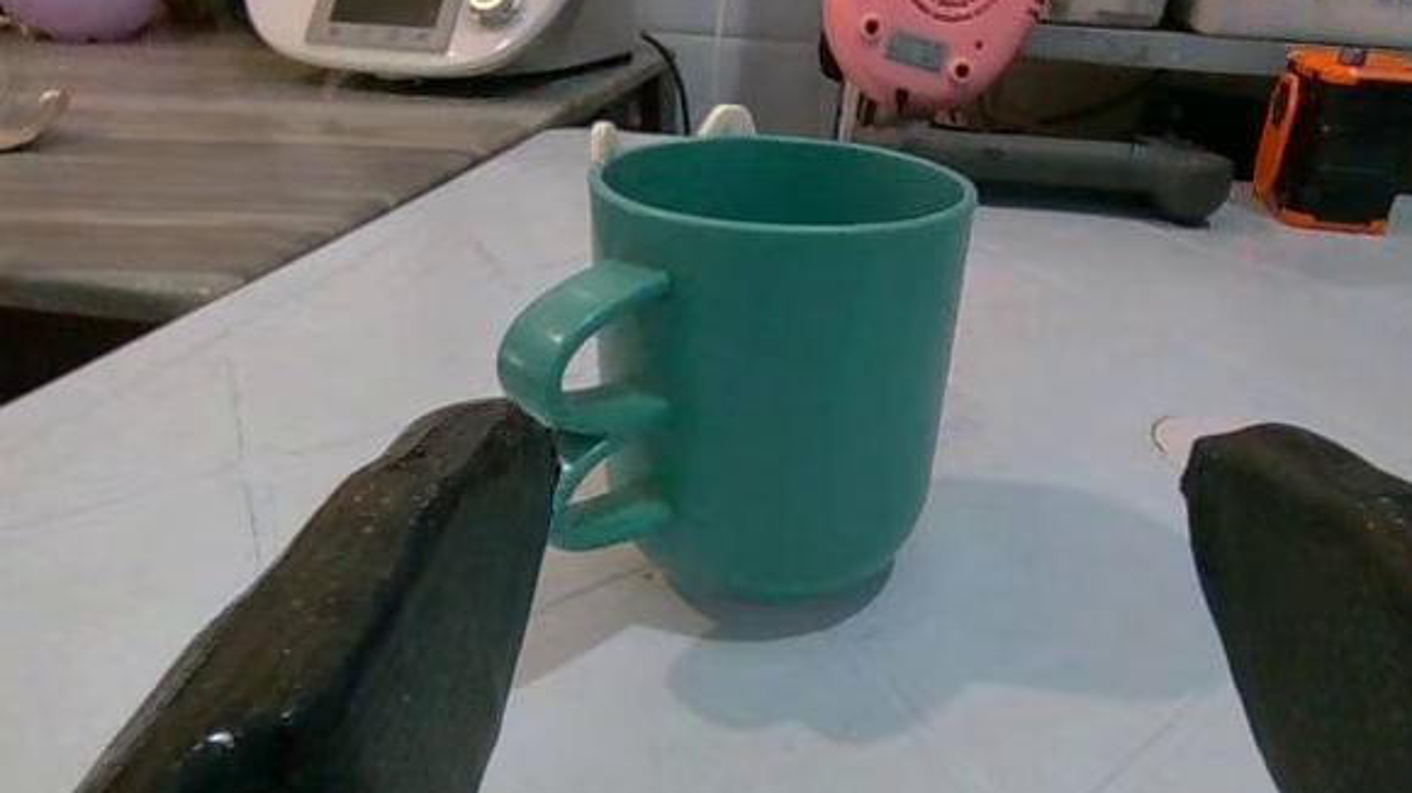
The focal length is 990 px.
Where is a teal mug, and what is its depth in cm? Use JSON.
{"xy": [772, 370], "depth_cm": 18.3}
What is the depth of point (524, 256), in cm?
43.8
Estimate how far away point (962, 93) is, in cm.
58.9
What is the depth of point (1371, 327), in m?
0.407
